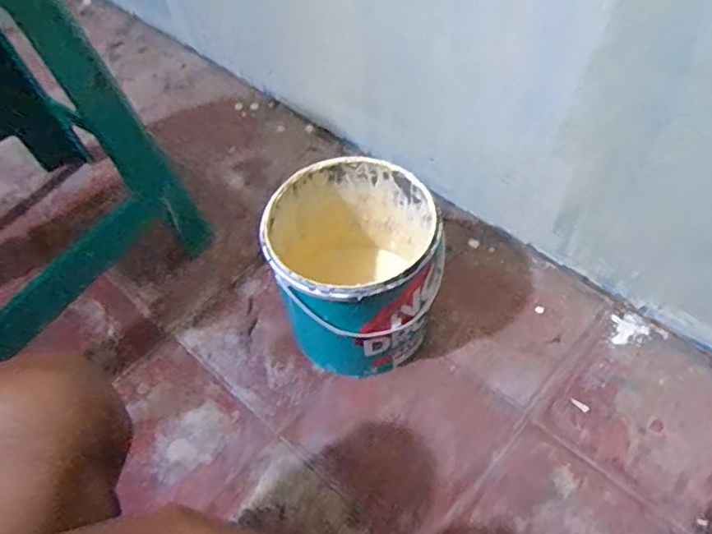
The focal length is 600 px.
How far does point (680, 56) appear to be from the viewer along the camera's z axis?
1.672 ft

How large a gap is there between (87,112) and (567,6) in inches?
27.88

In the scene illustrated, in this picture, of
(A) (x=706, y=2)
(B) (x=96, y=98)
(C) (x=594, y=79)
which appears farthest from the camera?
(B) (x=96, y=98)

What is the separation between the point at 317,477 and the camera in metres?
0.655

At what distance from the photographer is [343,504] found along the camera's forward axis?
2.093 feet

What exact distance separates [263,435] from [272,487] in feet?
0.218

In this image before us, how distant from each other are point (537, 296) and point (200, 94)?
713mm

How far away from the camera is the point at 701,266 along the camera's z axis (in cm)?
65.3

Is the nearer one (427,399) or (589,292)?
(427,399)

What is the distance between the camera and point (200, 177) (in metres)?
0.953

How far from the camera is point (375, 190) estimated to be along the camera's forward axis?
70.6cm

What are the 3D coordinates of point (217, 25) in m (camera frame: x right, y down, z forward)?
(-0.252, -0.438, 1.081)

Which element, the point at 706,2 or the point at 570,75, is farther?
the point at 570,75

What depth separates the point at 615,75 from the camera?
0.567 m

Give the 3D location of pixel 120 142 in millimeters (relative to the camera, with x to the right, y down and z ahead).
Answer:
(-385, -204, 973)

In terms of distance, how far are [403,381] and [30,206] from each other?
0.661 metres

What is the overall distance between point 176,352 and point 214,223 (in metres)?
0.220

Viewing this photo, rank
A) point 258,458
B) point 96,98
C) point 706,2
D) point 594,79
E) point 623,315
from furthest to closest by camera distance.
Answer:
point 96,98, point 623,315, point 258,458, point 594,79, point 706,2

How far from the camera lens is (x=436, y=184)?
34.18 inches

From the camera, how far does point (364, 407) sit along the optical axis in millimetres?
694

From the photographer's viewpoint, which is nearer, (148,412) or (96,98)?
(148,412)

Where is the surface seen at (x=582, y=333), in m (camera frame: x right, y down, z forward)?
(0.282, 0.083, 0.741)

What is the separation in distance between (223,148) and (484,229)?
451 millimetres
